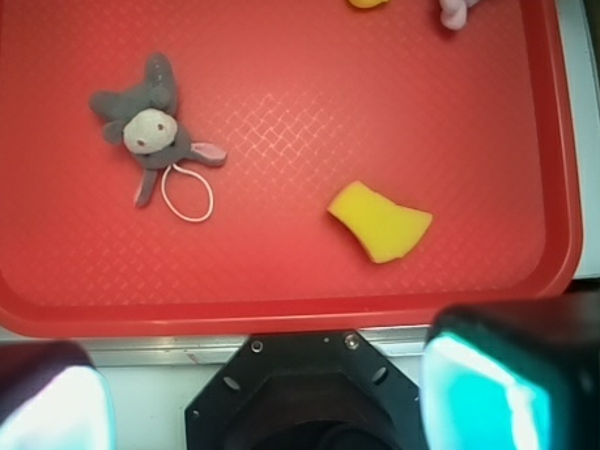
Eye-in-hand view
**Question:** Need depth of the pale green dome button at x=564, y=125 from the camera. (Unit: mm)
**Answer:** not visible

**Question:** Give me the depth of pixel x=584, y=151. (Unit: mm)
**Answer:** 307

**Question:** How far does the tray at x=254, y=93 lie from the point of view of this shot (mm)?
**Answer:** 284

